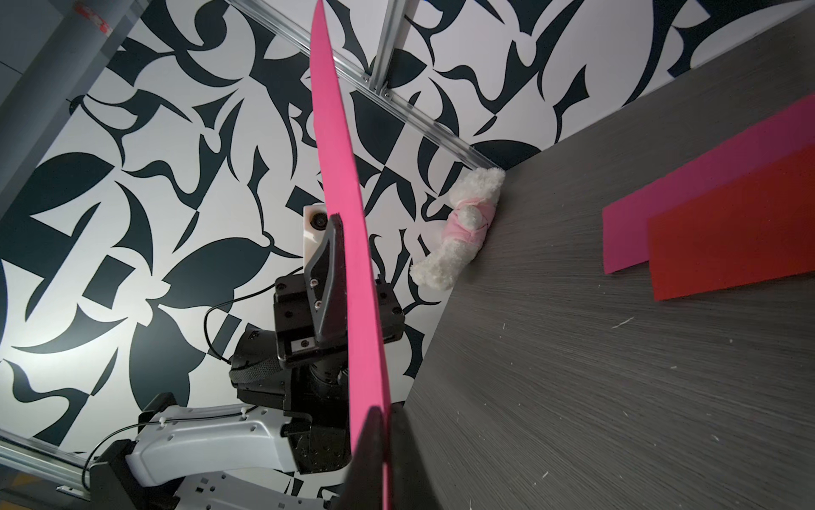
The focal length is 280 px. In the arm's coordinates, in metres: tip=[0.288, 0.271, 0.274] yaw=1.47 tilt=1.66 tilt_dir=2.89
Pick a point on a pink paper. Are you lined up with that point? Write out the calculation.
Pink paper: at (369, 392)
Spot straight below the gripper: (394, 420)
Offset right in the picture ~ 0.000 m
Offset up in the picture ~ 0.005 m
Picture right, in the arm's axes = (cos(yaw), sin(yaw)) = (cos(1.47), sin(1.47)) = (0.101, 0.995)
Picture up, in the arm's axes = (-sin(yaw), cos(yaw)) = (-0.995, 0.101)
Move = offset right * picture right + offset up * picture up = 0.000 * (0.101, 0.995) + 0.005 * (-0.995, 0.101) = (-0.005, 0.001) m
Target = tip + move = (0.288, 0.271) + (-0.005, 0.001) = (0.283, 0.272) m
Length of the move = sqrt((-0.005)**2 + 0.001**2) = 0.005 m
Lined up (within 0.02 m)? 0.005 < 0.02, so yes
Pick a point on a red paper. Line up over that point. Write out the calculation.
Red paper: at (700, 234)
Spot straight below the gripper: (394, 420)
Offset right in the picture ~ 0.165 m
Offset up in the picture ~ 0.191 m
Picture right, in the arm's axes = (cos(yaw), sin(yaw)) = (cos(1.47), sin(1.47)) = (0.101, 0.995)
Picture up, in the arm's axes = (-sin(yaw), cos(yaw)) = (-0.995, 0.101)
Move = offset right * picture right + offset up * picture up = 0.165 * (0.101, 0.995) + 0.191 * (-0.995, 0.101) = (-0.173, 0.183) m
Target = tip + move = (0.288, 0.271) + (-0.173, 0.183) = (0.115, 0.454) m
Length of the move = sqrt((-0.173)**2 + 0.183**2) = 0.252 m
Lined up before the move (within 0.02 m)? 0.252 >= 0.02, so no
